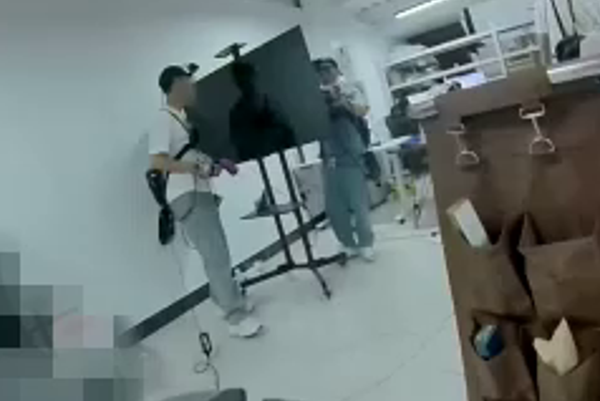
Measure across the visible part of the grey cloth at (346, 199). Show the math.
Physical size ≈ 64.7 cm
Edges: (343, 163), (352, 248)
Apparent size = √((352 - 343)² + (248 - 163)²) = 85 px
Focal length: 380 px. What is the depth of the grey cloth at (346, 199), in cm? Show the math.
Depth = focal length × physical size / apparent size = 380 × 64.7 / 85 = 289.2 cm
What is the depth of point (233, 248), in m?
3.123
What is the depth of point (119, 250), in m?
2.481
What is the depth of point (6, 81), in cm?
207.2
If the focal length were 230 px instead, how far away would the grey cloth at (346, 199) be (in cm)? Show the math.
Depth = focal length × physical size / apparent size = 230 × 64.7 / 85 = 175.1 cm
